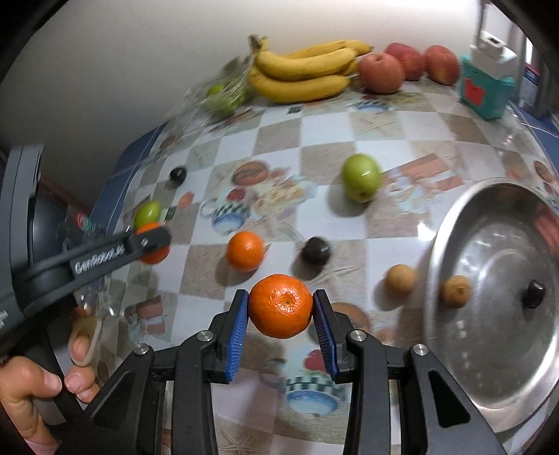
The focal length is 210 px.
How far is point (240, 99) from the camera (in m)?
0.328
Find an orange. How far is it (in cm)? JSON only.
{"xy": [280, 302], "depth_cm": 10.6}
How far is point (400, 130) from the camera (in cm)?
20.7
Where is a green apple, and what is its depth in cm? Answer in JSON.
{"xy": [362, 179], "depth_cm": 16.7}
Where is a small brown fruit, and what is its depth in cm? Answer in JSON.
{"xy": [457, 288], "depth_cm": 11.6}
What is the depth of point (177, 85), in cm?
39.2
